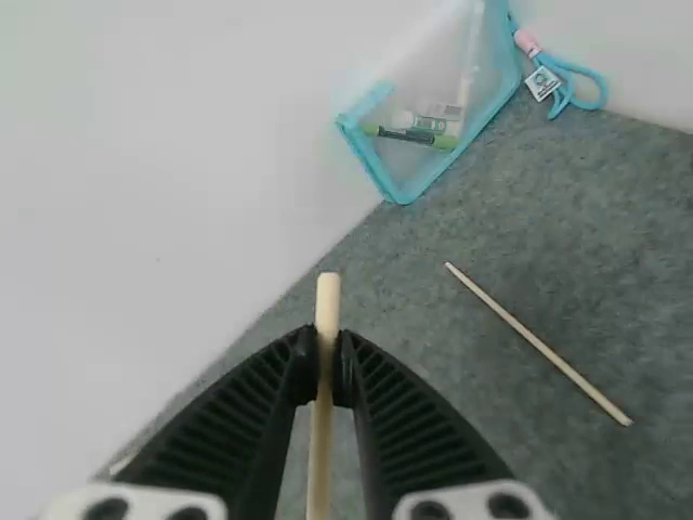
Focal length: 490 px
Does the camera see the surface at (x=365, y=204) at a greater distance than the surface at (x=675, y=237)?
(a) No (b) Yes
b
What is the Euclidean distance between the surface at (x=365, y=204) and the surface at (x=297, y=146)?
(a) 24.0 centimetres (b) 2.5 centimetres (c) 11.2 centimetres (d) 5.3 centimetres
c
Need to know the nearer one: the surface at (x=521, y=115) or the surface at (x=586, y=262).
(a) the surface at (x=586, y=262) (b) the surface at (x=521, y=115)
a
